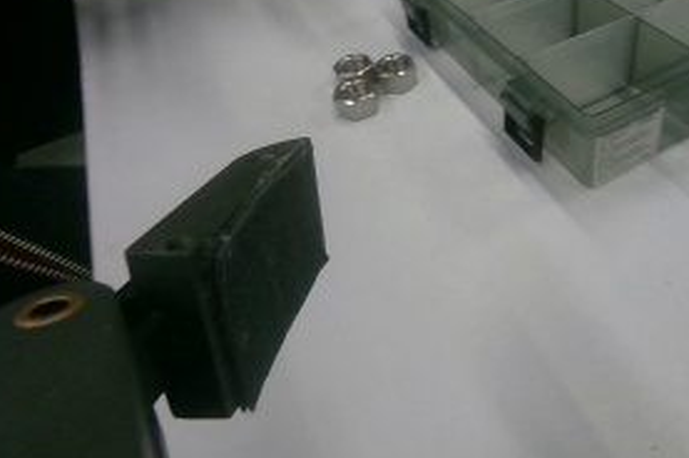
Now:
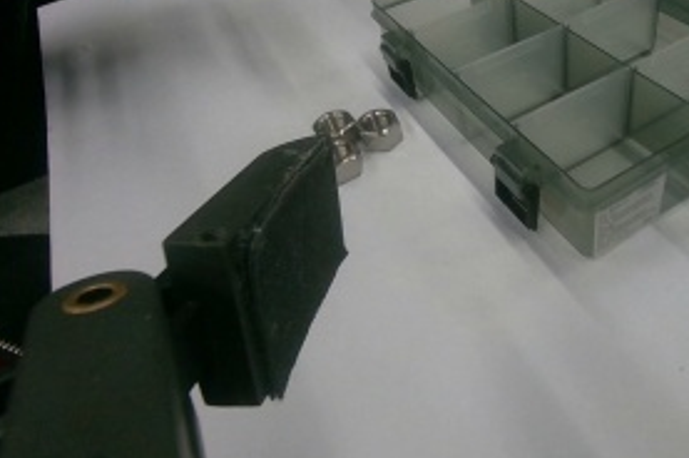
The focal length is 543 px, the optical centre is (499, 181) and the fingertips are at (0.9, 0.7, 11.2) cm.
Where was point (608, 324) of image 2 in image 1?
[603, 245]
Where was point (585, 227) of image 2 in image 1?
[586, 154]
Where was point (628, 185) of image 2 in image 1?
[627, 115]
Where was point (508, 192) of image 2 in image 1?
[515, 125]
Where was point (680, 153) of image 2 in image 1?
[678, 89]
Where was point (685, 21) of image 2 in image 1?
out of view
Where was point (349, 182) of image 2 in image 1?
[367, 119]
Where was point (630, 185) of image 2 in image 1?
[629, 115]
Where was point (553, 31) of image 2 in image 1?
out of view
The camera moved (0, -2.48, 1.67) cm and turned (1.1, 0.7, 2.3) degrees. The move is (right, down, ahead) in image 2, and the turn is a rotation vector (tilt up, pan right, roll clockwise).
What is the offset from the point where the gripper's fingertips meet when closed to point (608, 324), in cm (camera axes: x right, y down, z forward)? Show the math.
In image 1: (603, 245)
Lens distortion: small
Corrected for the turn = (603, 245) rotated by (-1.1, -0.7, -2.3) degrees = (599, 251)
Parallax in y = 251 − 324 = -73 px
Pixels from centre = 251 − 181 = 70 px
Depth = (focal length × move down − pixels from centre × move ahead) / parallax = (543 × (-2.48) − 70 × 1.67) / (-73) = (-1346.64 − 116.9) / (-73) = -1463.54 / (-73) = 20.0 cm
Right of the camera = (x − centre x) × depth / focal length = (608 − 499) × 20.0 / 543 = 4.0 cm
Down from the camera = (y − centre y) × depth / focal length = (324 − 181) × 20.0 / 543 = 5.3 cm
Offset = (right, down, depth) − fingertips = (4.0, 5.3, 20.0) − (0.9, 0.7, 11.2) = (3.1, 4.6, 8.8) cm
Between the fingers? no
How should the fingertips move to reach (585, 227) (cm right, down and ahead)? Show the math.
In image 1: (586, 154)
Lens distortion: small
Corrected for the turn = (586, 154) rotated by (-1.1, -0.7, -2.3) degrees = (578, 161)
Parallax in y = 161 − 227 = -66 px
Pixels from centre = 161 − 181 = -20 px
Depth = (focal length × move down − pixels from centre × move ahead) / parallax = (543 × (-2.48) − (-20) × 1.67) / (-66) = (-1346.64 − (-33.4)) / (-66) = -1313.24 / (-66) = 19.9 cm
Right of the camera = (x − centre x) × depth / focal length = (585 − 499) × 19.9 / 543 = 3.2 cm
Down from the camera = (y − centre y) × depth / focal length = (227 − 181) × 19.9 / 543 = 1.7 cm
Offset = (right, down, depth) − fingertips = (3.2, 1.7, 19.9) − (0.9, 0.7, 11.2) = (2.3, 1.0, 8.7) cm
Between the fingers? no
